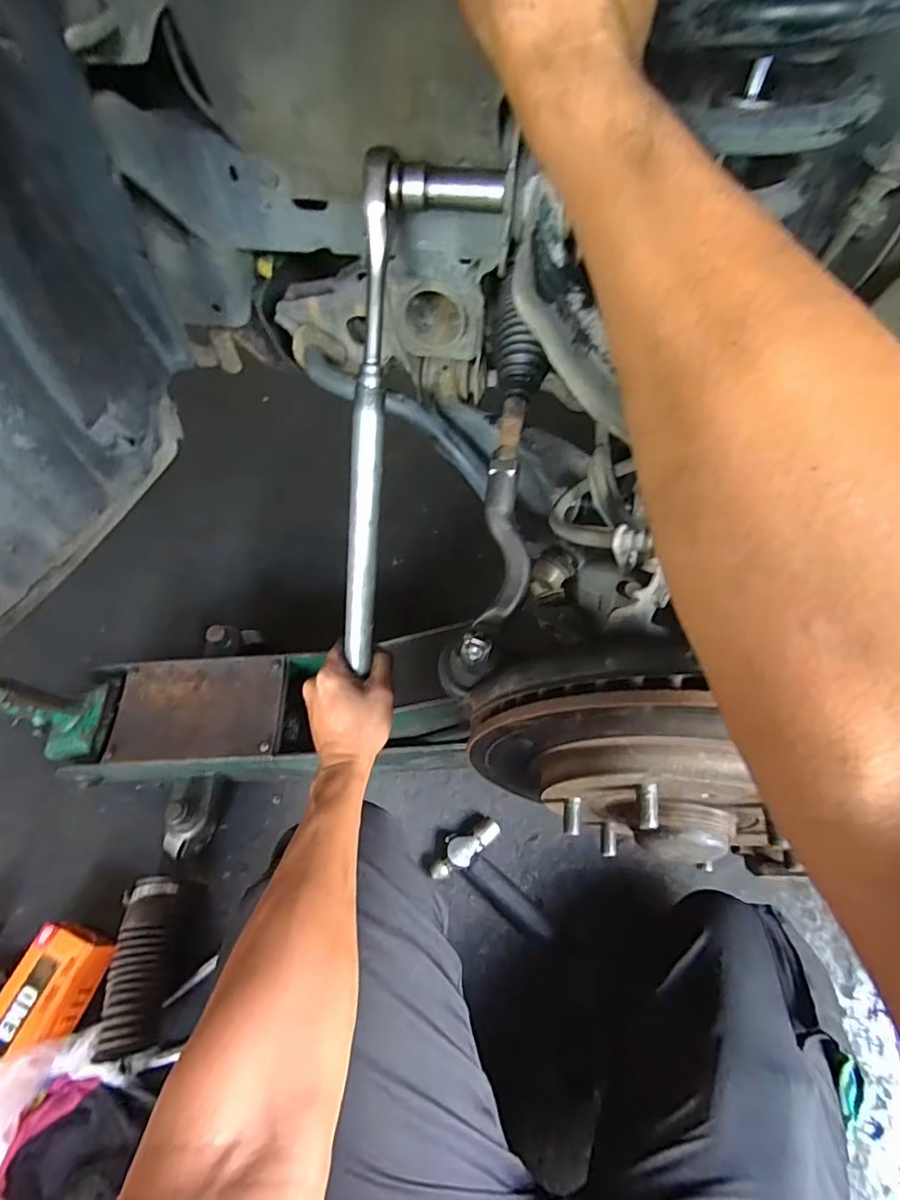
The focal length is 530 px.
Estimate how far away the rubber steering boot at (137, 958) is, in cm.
68.1
